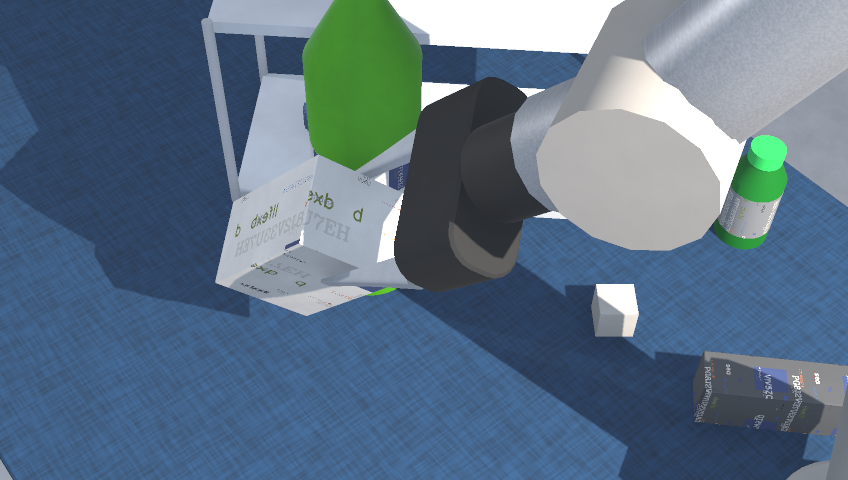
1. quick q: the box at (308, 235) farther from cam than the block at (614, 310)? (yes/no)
no
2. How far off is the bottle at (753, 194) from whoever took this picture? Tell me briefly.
Depth: 95.7 cm.
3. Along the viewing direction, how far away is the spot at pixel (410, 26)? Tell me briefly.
Estimated at 88.1 cm.
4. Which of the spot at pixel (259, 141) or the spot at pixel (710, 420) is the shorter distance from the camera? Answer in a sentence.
That's the spot at pixel (710, 420).
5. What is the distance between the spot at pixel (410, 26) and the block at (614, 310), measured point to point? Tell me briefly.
Around 28.5 cm, point to point.
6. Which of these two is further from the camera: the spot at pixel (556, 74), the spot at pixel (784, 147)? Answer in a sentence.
The spot at pixel (556, 74) lies farther out.
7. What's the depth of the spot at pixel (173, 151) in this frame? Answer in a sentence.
The spot at pixel (173, 151) sits about 107.8 cm away.
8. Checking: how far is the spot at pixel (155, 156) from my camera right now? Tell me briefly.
About 107.4 cm from the camera.
